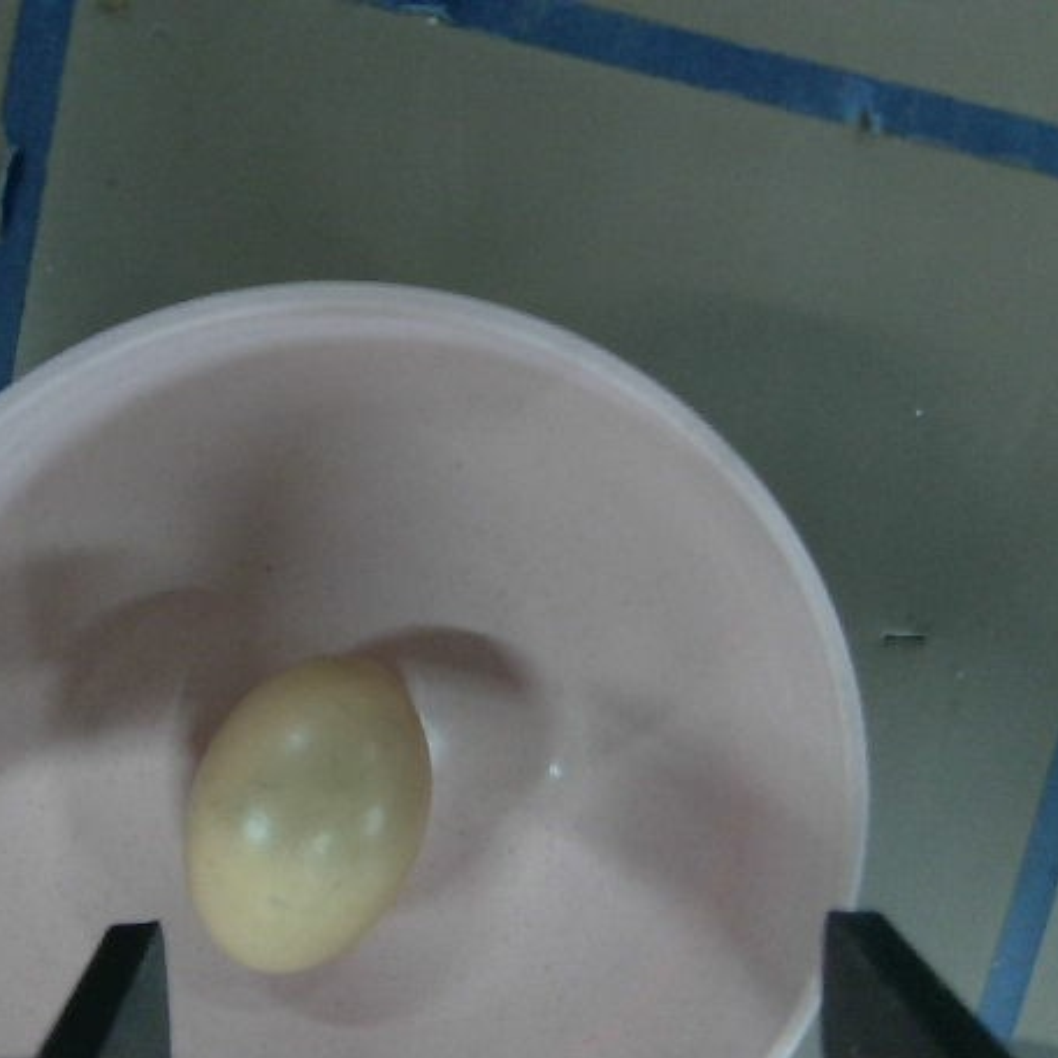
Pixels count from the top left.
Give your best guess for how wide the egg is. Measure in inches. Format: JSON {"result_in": 1.7}
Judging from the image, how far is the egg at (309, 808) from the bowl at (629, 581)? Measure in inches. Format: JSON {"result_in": 2.7}
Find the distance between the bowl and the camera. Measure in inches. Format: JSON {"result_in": 7.7}
